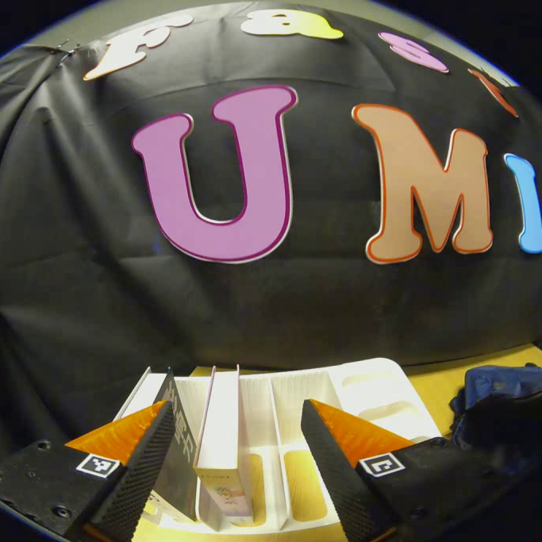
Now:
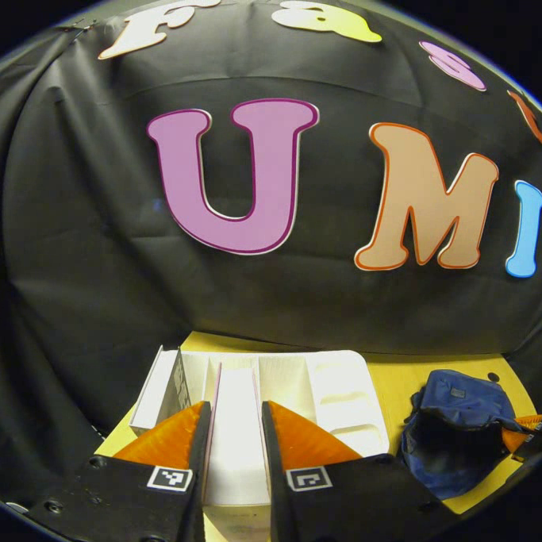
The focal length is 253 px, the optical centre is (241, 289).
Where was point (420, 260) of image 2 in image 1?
[436, 246]
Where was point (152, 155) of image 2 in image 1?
[138, 169]
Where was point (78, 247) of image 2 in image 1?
[66, 271]
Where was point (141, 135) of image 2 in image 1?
[126, 150]
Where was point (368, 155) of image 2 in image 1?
[357, 139]
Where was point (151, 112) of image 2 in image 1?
[136, 125]
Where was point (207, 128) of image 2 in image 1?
[190, 131]
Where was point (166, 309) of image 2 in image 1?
[163, 340]
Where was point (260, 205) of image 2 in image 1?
[252, 202]
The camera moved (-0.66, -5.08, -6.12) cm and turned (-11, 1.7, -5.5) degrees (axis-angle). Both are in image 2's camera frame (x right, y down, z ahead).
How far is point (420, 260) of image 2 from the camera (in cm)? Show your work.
Same point in image 1: (436, 246)
Lens distortion: too large to triangulate
Estimated depth: about 39.5 cm
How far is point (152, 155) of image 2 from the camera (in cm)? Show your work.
Same point in image 1: (138, 169)
Lens distortion: too large to triangulate
Estimated depth: about 35.6 cm
